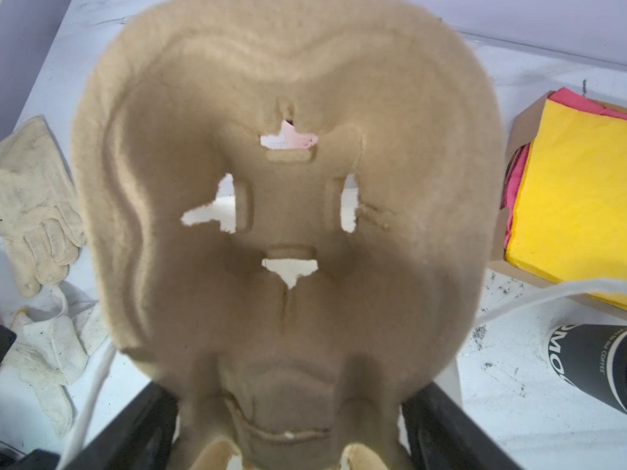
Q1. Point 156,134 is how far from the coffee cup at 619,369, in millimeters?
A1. 393 millimeters.

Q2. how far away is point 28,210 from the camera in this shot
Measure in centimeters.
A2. 40.6 centimeters.

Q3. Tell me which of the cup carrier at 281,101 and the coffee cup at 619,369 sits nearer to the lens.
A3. The cup carrier.

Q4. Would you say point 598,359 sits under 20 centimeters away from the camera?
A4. No.

